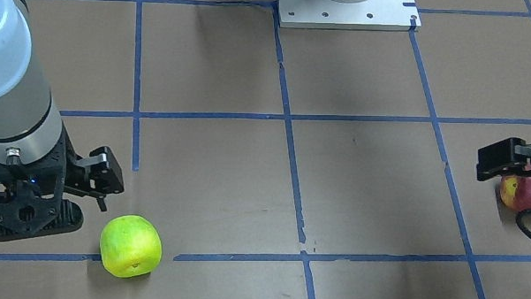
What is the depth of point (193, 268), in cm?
85.0
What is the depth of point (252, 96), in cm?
99.6
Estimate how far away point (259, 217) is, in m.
0.89
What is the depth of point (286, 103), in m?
0.99
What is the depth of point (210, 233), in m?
0.88
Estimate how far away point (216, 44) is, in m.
1.05
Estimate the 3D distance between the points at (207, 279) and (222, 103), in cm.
29.7
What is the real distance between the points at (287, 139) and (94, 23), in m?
0.39
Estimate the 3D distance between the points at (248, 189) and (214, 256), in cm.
11.8
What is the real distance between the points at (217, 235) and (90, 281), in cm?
18.8
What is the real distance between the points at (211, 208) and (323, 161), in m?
0.19
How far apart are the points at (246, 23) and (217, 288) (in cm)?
48.9
